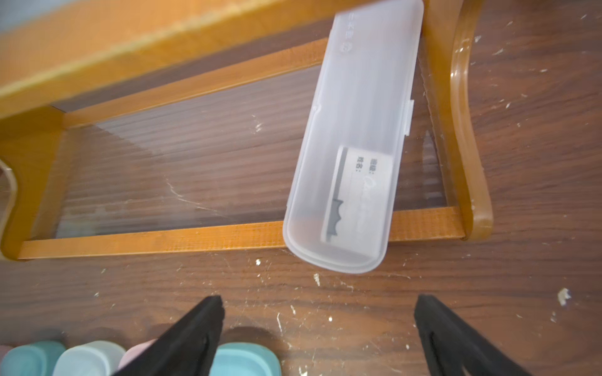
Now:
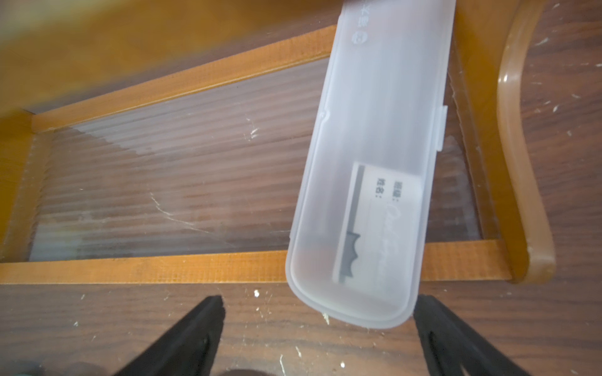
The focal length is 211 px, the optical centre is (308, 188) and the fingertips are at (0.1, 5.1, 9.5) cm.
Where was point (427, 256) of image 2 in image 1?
[398, 220]
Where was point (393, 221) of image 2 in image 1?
[369, 190]
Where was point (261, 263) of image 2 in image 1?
[262, 231]
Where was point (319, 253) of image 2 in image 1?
[310, 217]
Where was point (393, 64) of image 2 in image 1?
[372, 67]
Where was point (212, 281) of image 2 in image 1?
[220, 247]
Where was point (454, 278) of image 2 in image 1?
[420, 237]
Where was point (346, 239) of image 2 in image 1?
[332, 205]
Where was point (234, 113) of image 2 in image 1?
[241, 110]
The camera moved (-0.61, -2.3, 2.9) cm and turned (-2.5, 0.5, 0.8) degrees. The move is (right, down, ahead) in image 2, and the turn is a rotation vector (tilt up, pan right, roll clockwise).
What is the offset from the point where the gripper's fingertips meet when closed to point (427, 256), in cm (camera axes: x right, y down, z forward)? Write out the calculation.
In image 1: (398, 220)
Lens distortion: small
Corrected for the turn = (398, 220) rotated by (2.5, -0.5, -0.8) degrees = (396, 209)
Parallax in y = 209 − 256 = -47 px
Pixels from centre = 209 − 188 = 21 px
Depth = (focal length × move down − pixels from centre × move ahead) / parallax = (211 × (-2.3) − 21 × 2.9) / (-47) = (-485.3 − 60.9) / (-47) = -546.2 / (-47) = 11.6 cm
Right of the camera ≈ 6.5 cm
Down from the camera ≈ 3.5 cm
Offset = (right, down, depth) − fingertips = (6.5, 3.5, 11.6) − (0.1, 5.1, 9.5) = (6.4, -1.6, 2.1) cm
Between the fingers? no
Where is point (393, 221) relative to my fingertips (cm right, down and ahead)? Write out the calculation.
In image 1: (369, 190)
Lens distortion: small
Corrected for the turn = (369, 190) rotated by (2.5, -0.5, -0.8) degrees = (367, 180)
Parallax in y = 180 − 221 = -41 px
Pixels from centre = 180 − 188 = -8 px
Depth = (focal length × move down − pixels from centre × move ahead) / parallax = (211 × (-2.3) − (-8) × 2.9) / (-41) = (-485.3 − (-23.2)) / (-41) = -462.1 / (-41) = 11.3 cm
Right of the camera = (x − centre x) × depth / focal length = (393 − 308) × 11.3 / 211 = 4.6 cm
Down from the camera = (y − centre y) × depth / focal length = (221 − 188) × 11.3 / 211 = 1.8 cm
Offset = (right, down, depth) − fingertips = (4.6, 1.8, 11.3) − (0.1, 5.1, 9.5) = (4.5, -3.3, 1.8) cm
Between the fingers? no
